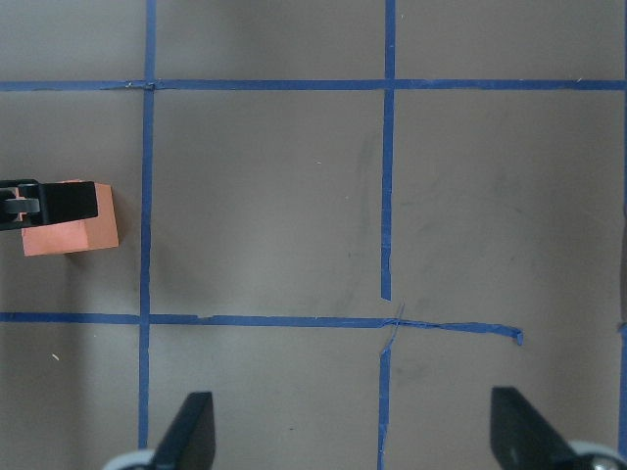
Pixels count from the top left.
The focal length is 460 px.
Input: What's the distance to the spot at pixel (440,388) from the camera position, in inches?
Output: 17.8 in
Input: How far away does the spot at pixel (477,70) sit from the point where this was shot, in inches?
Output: 17.5 in
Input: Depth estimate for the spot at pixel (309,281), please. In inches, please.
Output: 17.9 in
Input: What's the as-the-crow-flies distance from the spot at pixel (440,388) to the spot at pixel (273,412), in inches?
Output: 6.6 in
